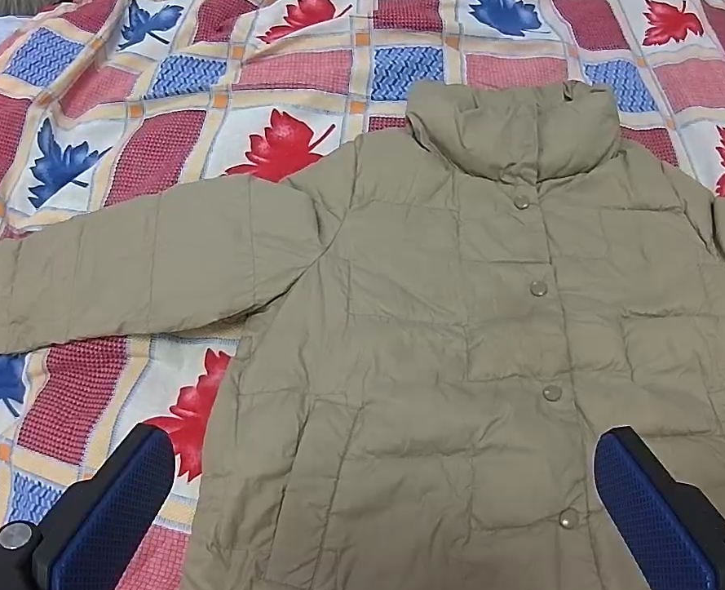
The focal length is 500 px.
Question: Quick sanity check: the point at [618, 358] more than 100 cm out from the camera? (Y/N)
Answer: N

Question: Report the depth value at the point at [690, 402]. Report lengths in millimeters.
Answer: 366 mm

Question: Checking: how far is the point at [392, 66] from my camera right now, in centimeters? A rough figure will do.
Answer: 61 cm

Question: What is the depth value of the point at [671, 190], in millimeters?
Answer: 474 mm

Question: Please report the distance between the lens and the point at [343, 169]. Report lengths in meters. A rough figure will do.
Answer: 0.51 m

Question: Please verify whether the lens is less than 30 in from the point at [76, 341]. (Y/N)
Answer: Y

